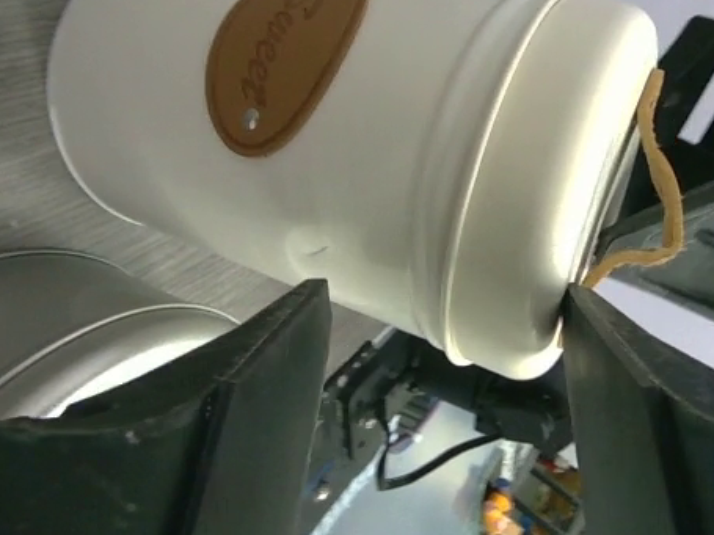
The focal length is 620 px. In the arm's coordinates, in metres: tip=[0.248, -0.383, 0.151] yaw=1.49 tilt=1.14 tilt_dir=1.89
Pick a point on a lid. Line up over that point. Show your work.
Lid: pixel (559, 159)
Where the gripper would land: (140, 200)
Offset right in the picture ~ 0.002 m
Offset up in the picture ~ 0.040 m
Picture right, in the arm's axes = (cos(yaw), sin(yaw)) = (cos(1.49), sin(1.49)) = (0.081, 0.997)
Picture up, in the arm's axes = (-sin(yaw), cos(yaw)) = (-0.997, 0.081)
Move = offset right * picture right + offset up * picture up = 0.002 * (0.081, 0.997) + 0.040 * (-0.997, 0.081) = (-0.040, 0.005) m
Goal = tip + move = (0.248, -0.383) + (-0.040, 0.005) = (0.208, -0.378) m
Length of the move = sqrt((-0.040)**2 + 0.005**2) = 0.040 m
Lined up before moving (within 0.02 m)? 0.040 >= 0.02, so no
